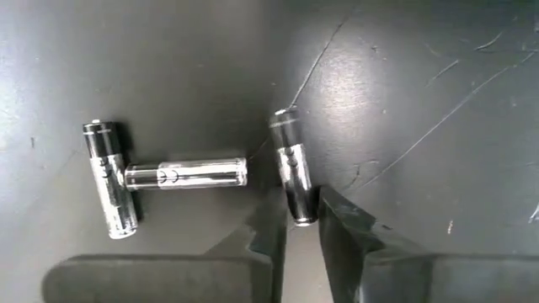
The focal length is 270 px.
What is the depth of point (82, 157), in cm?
10.3
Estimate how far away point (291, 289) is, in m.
0.116
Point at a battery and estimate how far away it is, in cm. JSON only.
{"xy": [99, 133], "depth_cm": 9.5}
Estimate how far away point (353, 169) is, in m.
0.106
